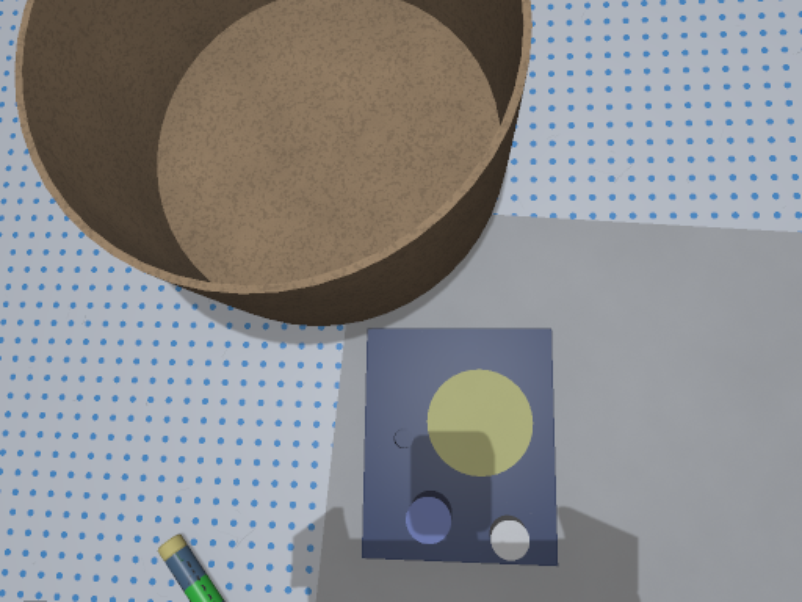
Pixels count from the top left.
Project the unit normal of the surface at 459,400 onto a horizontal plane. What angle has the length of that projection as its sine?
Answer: roughly 0°
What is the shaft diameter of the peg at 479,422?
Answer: roughly 2.1 inches
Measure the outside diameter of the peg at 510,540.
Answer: roughly 0.8 inches
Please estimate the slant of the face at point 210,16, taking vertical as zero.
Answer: roughly 2°
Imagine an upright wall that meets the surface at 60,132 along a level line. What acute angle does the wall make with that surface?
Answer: roughly 0°
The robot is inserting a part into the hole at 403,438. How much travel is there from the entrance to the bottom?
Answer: roughly 0.2 inches
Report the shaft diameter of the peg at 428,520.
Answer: roughly 0.9 inches
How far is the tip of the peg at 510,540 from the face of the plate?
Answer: roughly 0.6 inches
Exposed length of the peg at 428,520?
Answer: roughly 0.9 inches
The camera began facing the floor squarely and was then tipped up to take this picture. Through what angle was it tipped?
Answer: roughly 11°
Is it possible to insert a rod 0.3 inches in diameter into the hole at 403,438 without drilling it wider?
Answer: yes
